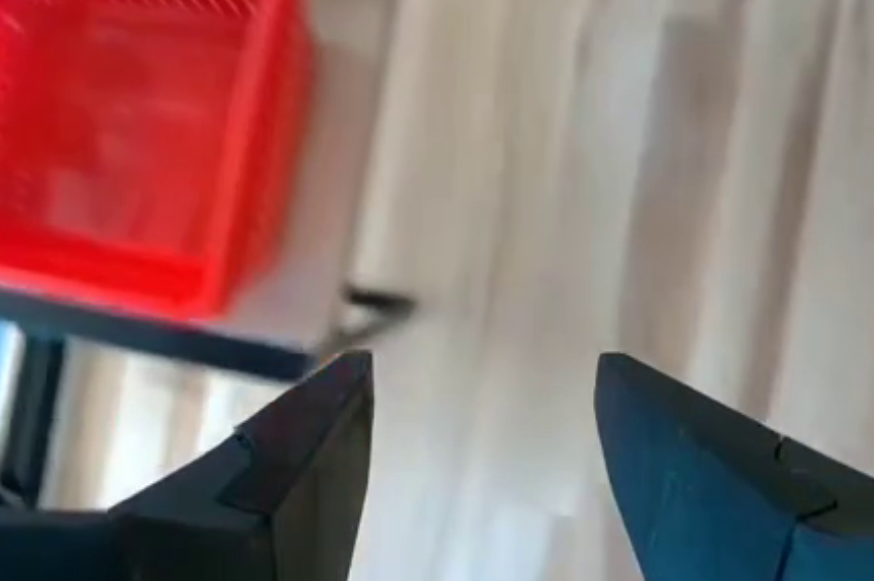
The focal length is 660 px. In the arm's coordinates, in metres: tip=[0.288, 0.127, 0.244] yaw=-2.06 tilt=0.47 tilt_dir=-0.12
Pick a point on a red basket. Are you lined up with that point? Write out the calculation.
Red basket: at (51, 94)
Spot straight below the gripper: (543, 344)
Error right in the picture ≈ -0.178 m
Error up in the picture ≈ 0.099 m
Picture right, in the arm's axes = (cos(yaw), sin(yaw)) = (cos(-2.06), sin(-2.06)) = (-0.470, -0.883)
Picture up, in the arm's axes = (-sin(yaw), cos(yaw)) = (0.883, -0.470)
Move = error right * picture right + error up * picture up = -0.178 * (-0.470, -0.883) + 0.099 * (0.883, -0.470) = (0.171, 0.111) m
Goal = tip + move = (0.288, 0.127) + (0.171, 0.111) = (0.459, 0.238) m
Distance to move = sqrt(0.171^2 + 0.111^2) = 0.204 m
Lined up (within 0.02 m)? 0.204 >= 0.02, so no
